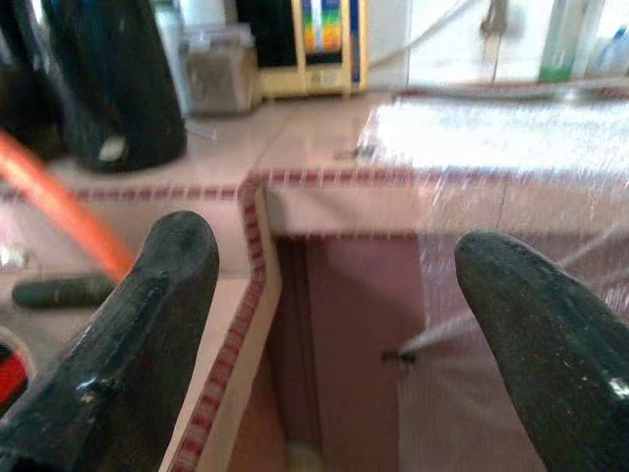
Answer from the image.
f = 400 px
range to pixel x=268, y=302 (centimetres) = 50.0
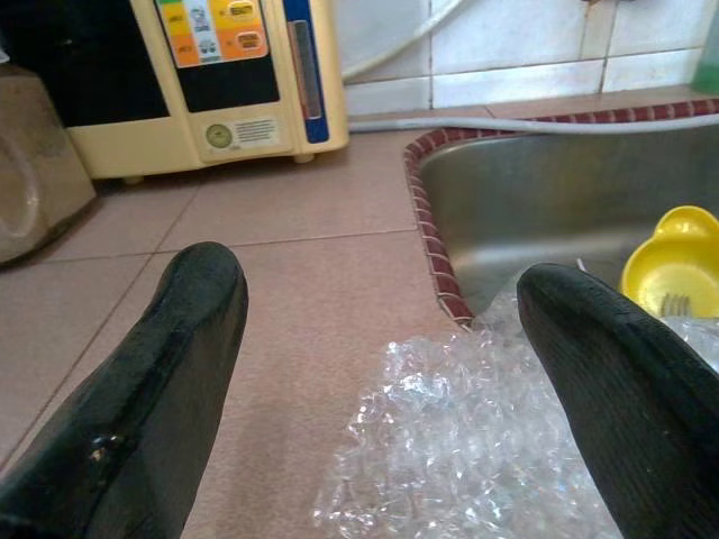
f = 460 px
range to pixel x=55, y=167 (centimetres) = 32.8
